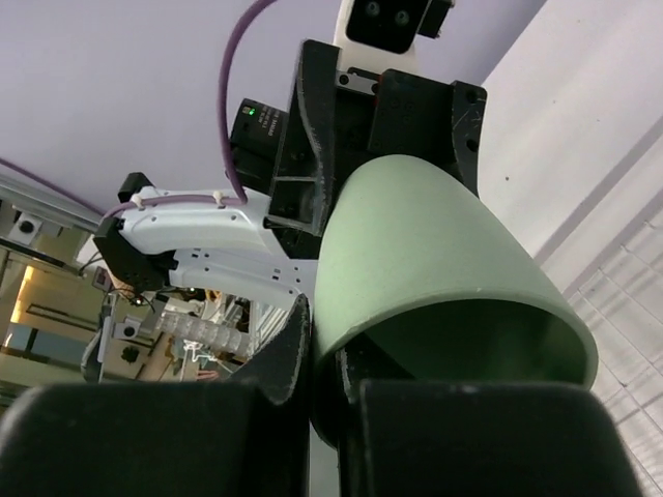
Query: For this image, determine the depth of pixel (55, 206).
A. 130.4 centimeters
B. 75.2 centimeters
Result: B
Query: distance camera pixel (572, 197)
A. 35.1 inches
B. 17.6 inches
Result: B
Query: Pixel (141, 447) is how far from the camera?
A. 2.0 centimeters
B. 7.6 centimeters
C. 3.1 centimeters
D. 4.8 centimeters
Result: C
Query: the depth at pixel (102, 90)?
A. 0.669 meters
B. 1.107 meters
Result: A
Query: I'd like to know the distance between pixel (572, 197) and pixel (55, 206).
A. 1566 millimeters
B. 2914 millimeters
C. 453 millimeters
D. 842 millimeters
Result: D
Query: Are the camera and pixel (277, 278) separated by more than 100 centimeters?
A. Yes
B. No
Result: B
